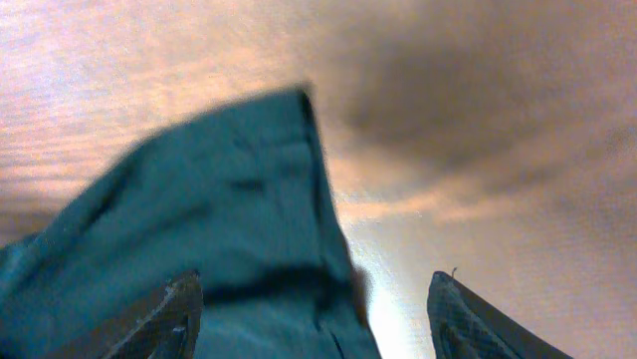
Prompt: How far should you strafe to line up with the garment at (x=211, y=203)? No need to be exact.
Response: Left: 7 cm.

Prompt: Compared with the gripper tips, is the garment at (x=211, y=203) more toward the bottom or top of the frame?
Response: Top.

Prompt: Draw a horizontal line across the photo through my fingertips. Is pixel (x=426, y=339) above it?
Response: No.

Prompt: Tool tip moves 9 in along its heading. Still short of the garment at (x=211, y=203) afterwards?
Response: No.

